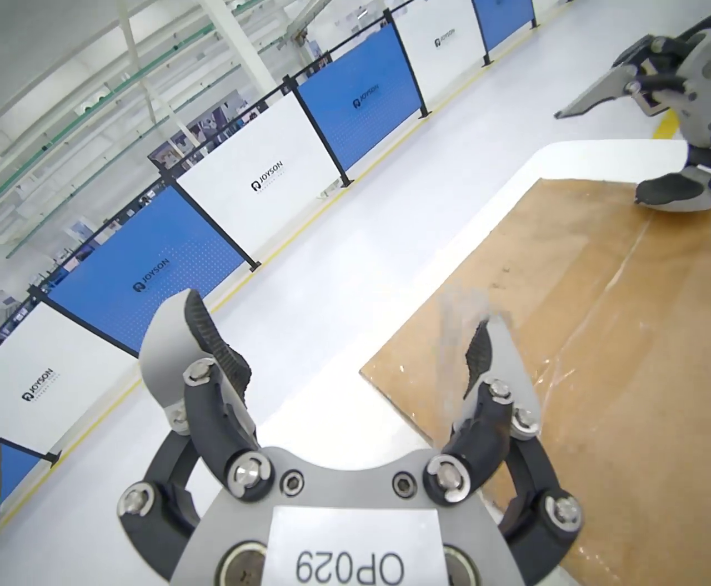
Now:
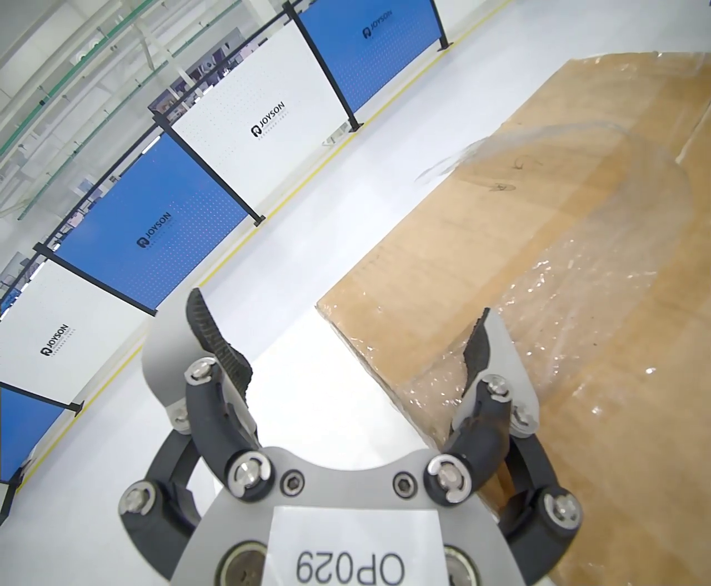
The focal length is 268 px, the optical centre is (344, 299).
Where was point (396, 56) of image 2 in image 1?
[382, 123]
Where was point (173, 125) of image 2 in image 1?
[177, 179]
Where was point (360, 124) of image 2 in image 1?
[351, 181]
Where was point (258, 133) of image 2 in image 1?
[257, 188]
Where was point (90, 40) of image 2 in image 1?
[96, 93]
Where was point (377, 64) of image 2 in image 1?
[365, 129]
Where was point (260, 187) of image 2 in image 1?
[257, 236]
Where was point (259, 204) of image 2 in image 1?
[256, 251]
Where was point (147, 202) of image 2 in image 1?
[146, 248]
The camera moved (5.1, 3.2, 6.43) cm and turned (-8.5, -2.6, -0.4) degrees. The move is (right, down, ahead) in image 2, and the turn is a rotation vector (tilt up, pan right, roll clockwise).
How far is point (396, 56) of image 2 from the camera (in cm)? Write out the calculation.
In image 1: (382, 123)
Lens distortion: too large to triangulate
Estimated depth ≈ 264.3 cm
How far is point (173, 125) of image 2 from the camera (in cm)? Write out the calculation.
In image 1: (177, 179)
Lens distortion: too large to triangulate
Estimated depth ≈ 206.8 cm
